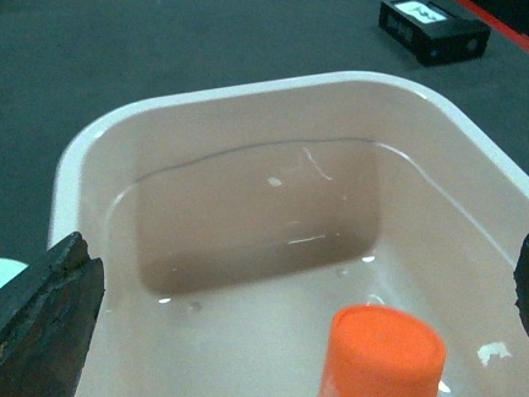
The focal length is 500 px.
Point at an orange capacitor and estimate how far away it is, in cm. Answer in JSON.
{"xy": [376, 366], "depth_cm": 20.0}
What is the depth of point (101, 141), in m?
0.280
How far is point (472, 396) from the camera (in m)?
0.291
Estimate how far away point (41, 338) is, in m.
0.078
